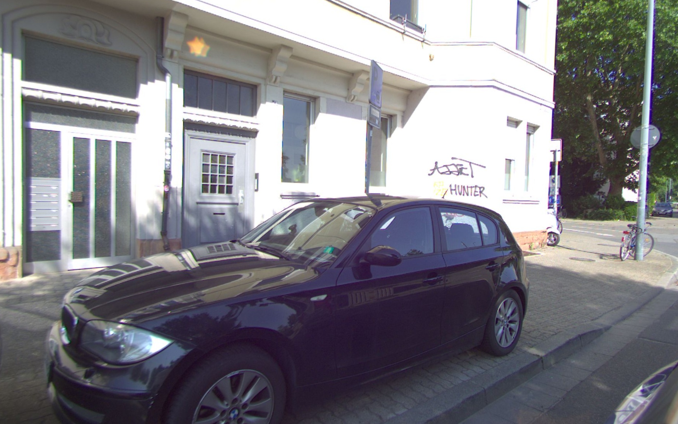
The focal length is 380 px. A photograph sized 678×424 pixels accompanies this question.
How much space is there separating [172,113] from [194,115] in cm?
40

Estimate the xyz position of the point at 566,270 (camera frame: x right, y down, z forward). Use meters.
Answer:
(4.76, 1.18, 8.17)

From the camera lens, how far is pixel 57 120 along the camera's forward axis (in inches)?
221

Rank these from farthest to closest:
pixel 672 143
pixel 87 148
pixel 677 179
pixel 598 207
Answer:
pixel 598 207 → pixel 677 179 → pixel 672 143 → pixel 87 148

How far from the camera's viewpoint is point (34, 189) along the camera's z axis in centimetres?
548

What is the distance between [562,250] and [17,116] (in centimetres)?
1250

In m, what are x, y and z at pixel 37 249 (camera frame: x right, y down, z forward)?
(-4.40, 0.52, 5.52)

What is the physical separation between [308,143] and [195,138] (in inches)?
104

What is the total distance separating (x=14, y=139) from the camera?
5140 millimetres

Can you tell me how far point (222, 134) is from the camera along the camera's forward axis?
23.7 feet

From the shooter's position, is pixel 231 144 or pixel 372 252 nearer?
pixel 372 252

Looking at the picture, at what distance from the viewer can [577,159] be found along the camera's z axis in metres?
36.7

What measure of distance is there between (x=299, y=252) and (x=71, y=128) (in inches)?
171

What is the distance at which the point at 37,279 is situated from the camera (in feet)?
17.4

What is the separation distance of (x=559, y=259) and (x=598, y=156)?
29.9 m

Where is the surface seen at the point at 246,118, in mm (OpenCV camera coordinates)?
(-1787, -1745, 7370)

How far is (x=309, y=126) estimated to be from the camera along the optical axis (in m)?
8.76

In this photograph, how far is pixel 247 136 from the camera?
24.9 ft

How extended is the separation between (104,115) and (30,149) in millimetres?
1102

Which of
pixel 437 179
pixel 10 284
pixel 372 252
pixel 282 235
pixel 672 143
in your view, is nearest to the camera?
pixel 282 235

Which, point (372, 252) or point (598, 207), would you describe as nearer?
point (372, 252)

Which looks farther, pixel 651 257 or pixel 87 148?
pixel 651 257

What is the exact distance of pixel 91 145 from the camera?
6.17 meters
